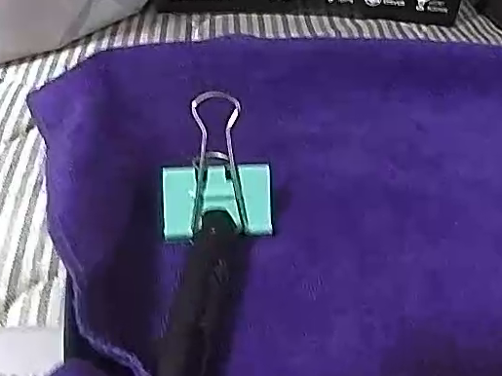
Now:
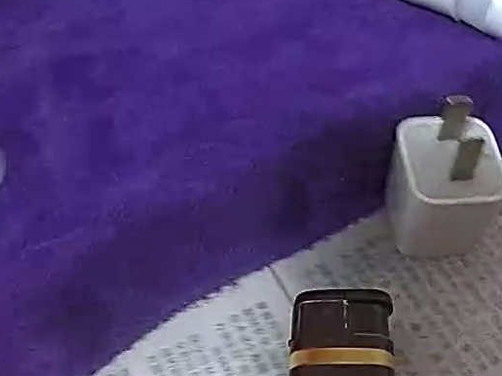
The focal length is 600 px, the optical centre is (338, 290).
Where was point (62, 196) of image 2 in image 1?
[397, 331]
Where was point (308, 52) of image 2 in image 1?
out of view
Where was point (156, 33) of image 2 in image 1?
[475, 198]
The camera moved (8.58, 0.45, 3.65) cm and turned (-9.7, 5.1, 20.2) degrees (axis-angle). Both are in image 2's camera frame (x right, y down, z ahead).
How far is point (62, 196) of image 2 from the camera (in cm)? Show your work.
Same point in image 1: (397, 331)
Lens distortion: too large to triangulate
Depth ≈ 17.1 cm
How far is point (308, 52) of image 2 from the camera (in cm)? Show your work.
Same point in image 1: out of view, so can't triangulate
Depth ≈ 20.7 cm
